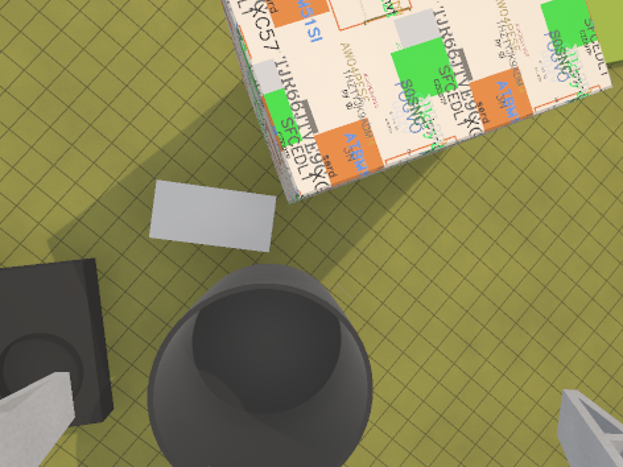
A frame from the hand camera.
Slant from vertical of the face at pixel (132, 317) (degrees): 90°
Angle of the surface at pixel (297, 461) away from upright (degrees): 0°
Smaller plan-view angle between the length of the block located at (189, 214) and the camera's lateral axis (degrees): 8°
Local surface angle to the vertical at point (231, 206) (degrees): 90°
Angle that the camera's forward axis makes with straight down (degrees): 4°
